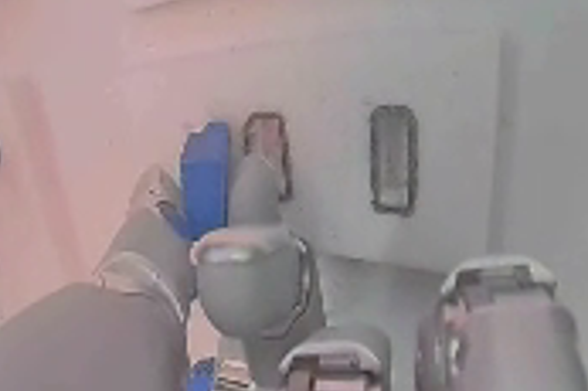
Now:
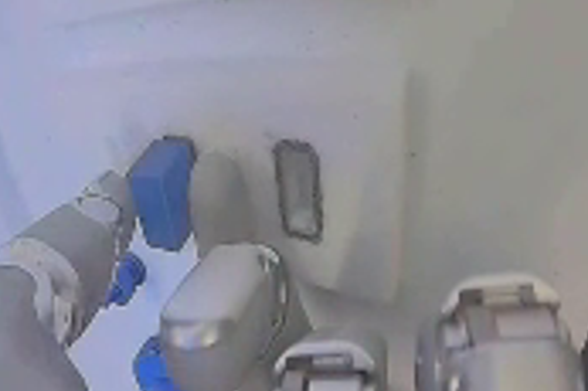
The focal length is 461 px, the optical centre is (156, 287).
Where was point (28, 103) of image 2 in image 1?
[94, 102]
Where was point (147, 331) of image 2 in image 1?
hidden
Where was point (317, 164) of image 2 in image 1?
[415, 129]
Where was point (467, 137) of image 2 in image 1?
[550, 100]
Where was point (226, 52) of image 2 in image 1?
[321, 29]
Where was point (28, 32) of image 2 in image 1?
[106, 23]
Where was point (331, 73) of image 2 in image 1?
[429, 38]
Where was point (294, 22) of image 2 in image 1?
out of view
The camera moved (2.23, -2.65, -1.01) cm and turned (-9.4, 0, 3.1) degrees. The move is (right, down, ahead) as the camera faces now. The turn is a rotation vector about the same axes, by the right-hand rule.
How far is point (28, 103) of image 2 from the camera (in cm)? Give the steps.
Match in image 1: (94, 102)
Lens distortion: too large to triangulate
Depth ≈ 17.5 cm
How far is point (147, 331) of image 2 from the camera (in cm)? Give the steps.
Match in image 1: hidden, so can't triangulate
Depth ≈ 22.3 cm
